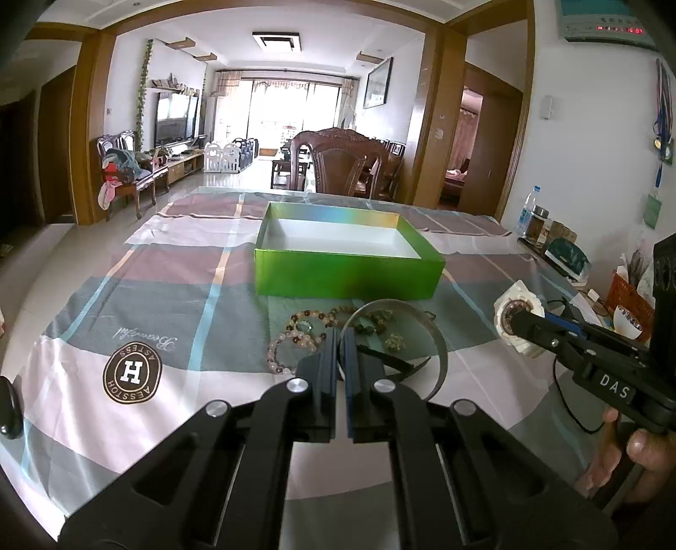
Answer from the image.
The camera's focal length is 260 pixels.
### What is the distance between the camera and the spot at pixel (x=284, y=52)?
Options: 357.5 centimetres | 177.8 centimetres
357.5 centimetres

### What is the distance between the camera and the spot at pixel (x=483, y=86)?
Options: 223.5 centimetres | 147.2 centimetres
223.5 centimetres

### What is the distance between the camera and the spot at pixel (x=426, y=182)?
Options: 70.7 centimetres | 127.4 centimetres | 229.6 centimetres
229.6 centimetres

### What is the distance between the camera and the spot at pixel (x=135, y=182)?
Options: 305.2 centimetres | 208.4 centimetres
208.4 centimetres

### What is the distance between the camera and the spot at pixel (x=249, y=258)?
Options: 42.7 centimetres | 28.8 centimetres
42.7 centimetres

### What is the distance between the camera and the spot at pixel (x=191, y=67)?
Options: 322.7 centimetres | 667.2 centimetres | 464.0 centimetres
322.7 centimetres

